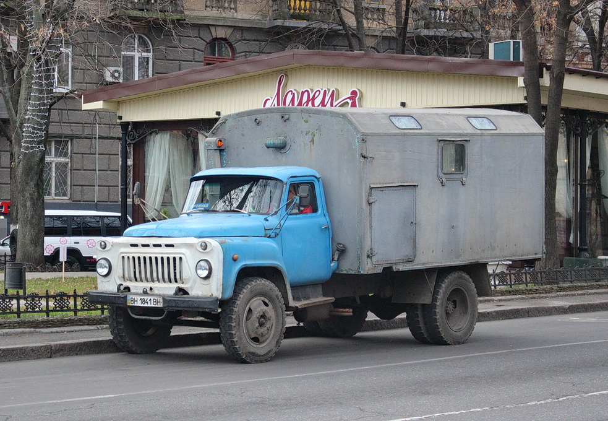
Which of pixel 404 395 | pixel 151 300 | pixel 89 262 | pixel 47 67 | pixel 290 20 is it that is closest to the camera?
pixel 404 395

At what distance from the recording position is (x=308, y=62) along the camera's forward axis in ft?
63.9

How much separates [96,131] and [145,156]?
9717mm

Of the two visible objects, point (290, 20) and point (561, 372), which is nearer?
point (561, 372)

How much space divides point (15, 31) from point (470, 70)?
1514cm

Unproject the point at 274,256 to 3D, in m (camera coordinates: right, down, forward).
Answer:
(-0.35, 0.54, 10.14)

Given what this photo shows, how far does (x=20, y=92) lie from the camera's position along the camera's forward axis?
82.5ft

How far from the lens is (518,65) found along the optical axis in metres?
17.7

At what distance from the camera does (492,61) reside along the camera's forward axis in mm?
17766

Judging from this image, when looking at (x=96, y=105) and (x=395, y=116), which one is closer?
(x=395, y=116)

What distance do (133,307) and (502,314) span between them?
7658 mm

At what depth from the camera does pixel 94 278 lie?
20359mm

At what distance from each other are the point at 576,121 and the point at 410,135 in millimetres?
10910

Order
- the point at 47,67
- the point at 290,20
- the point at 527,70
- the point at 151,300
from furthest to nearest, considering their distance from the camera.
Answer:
the point at 290,20 > the point at 47,67 > the point at 527,70 > the point at 151,300

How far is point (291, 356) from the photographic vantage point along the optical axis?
35.4 ft

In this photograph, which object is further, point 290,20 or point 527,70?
point 290,20

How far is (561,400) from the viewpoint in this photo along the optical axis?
309 inches

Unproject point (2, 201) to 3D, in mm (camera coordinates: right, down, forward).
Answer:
(-10592, -315, 30625)

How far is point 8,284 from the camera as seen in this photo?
13.8 m

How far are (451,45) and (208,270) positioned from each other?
1013 inches

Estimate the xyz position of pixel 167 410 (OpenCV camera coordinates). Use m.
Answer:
(-1.16, 1.71, 7.43)

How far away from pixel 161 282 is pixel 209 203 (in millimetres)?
1417

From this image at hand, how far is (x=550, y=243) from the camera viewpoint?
62.9ft
